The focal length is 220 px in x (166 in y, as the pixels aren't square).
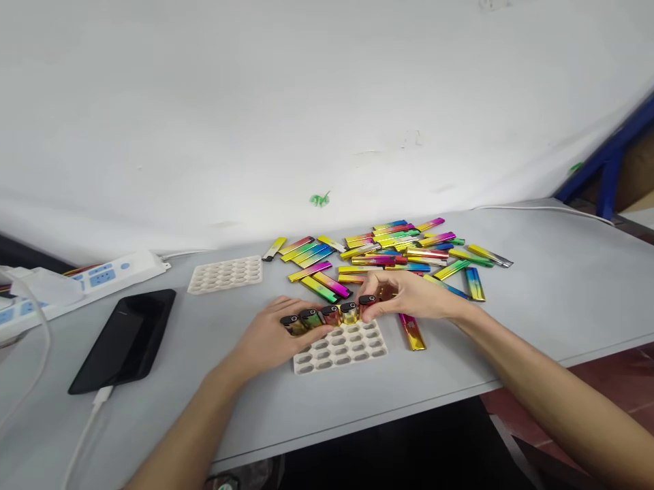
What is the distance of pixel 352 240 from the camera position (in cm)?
44.6

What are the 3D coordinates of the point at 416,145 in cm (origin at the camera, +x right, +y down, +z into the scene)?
(15.3, -22.4, 35.1)

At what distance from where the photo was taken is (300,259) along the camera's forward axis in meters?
0.42

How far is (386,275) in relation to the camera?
0.27 m

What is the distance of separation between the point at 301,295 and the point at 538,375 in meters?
0.32

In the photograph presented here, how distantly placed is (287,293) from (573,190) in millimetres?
769

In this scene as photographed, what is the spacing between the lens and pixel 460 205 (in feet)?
1.67

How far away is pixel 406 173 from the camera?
1.308ft

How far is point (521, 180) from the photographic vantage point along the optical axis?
0.46m

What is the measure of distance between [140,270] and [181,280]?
68mm

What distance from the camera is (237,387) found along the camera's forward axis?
23.7cm

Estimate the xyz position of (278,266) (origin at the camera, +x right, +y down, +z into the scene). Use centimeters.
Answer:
(-8.9, 5.4, 42.6)

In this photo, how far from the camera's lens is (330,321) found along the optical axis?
29.3 centimetres

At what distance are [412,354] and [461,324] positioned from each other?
8.8 cm

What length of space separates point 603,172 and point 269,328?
78.4cm

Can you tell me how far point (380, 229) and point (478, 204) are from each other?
0.939 feet

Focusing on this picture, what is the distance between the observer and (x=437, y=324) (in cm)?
29.5

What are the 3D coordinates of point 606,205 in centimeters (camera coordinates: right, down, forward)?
(65.6, -12.2, 43.1)
